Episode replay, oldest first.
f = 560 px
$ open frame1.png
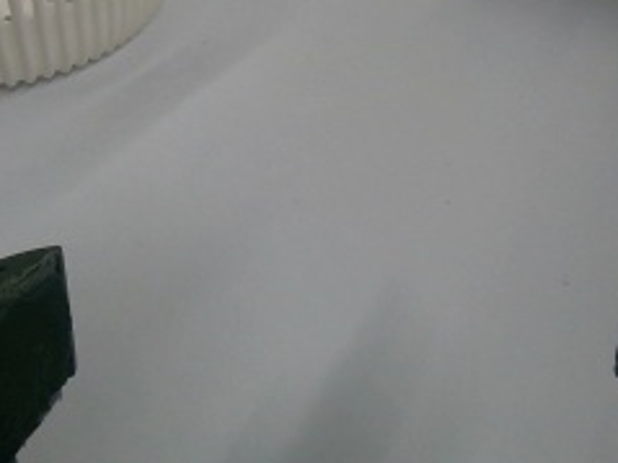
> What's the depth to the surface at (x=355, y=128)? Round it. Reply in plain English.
Close to 10 inches.
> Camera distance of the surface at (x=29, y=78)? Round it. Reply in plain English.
About 9 inches from the camera.
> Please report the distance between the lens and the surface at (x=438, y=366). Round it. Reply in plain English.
Maybe 7 inches.
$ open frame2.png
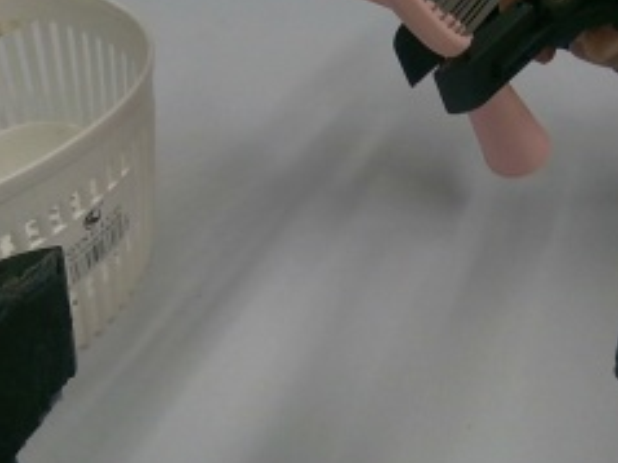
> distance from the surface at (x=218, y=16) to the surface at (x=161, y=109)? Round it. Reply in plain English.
I'd say 6 inches.
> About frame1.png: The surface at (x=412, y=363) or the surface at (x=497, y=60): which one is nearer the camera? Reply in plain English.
The surface at (x=412, y=363), I think.
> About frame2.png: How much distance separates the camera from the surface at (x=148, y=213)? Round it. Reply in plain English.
Approximately 9 inches.
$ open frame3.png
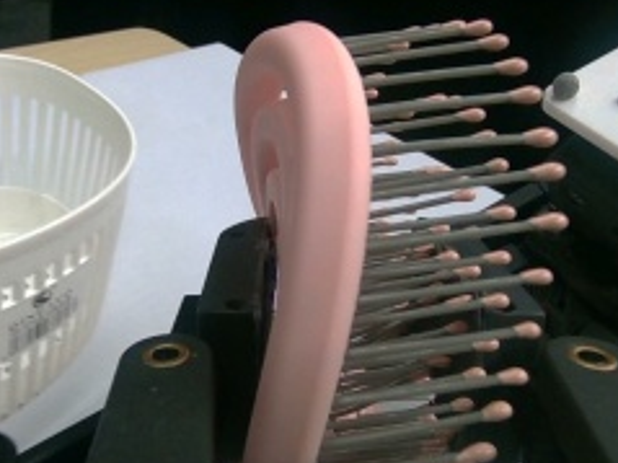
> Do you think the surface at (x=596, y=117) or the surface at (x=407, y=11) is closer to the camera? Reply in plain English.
The surface at (x=596, y=117) is closer to the camera.
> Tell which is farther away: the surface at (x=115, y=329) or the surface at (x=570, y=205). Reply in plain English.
The surface at (x=115, y=329) is further.
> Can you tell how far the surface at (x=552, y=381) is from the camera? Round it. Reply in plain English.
Estimated at 3 inches.
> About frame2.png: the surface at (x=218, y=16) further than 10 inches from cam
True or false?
true
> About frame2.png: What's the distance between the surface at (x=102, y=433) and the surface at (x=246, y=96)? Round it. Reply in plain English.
The distance is about 10 inches.
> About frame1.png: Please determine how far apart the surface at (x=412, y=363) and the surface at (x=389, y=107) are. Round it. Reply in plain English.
approx 5 inches
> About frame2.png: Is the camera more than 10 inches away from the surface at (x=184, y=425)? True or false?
false
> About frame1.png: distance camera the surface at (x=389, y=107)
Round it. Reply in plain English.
10 inches, roughly.
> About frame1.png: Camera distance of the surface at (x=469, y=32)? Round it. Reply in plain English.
Looks like 13 inches.
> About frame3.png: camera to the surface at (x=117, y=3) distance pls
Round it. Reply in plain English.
About 59 inches from the camera.
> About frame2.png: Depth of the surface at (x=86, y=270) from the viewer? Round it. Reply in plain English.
The depth is 8 inches.
